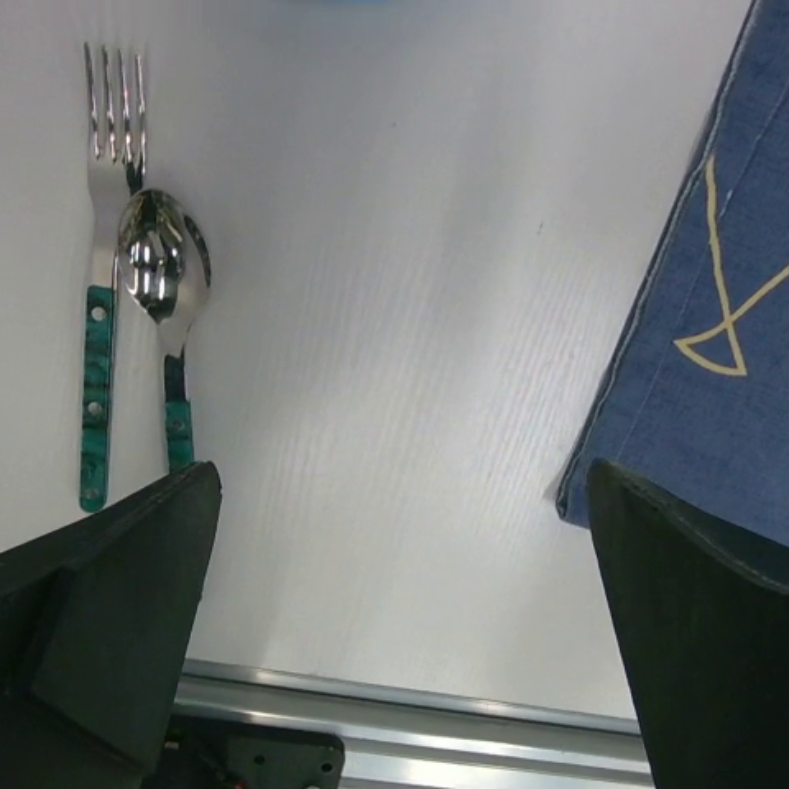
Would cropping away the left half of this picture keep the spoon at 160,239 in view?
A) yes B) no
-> B
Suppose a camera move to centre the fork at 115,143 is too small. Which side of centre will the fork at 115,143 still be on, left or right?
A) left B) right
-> A
